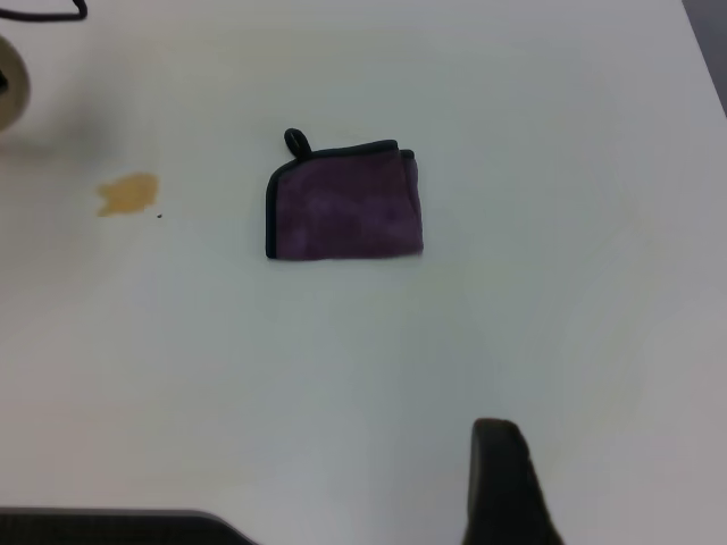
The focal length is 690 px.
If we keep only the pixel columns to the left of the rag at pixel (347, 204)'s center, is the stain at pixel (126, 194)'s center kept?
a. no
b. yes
b. yes
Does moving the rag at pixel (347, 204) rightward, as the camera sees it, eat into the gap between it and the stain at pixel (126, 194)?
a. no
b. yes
a. no
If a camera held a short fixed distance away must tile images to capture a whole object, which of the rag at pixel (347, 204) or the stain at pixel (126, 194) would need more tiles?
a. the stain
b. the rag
b. the rag
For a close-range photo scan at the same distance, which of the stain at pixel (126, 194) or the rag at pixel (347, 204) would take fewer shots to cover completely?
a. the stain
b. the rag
a. the stain
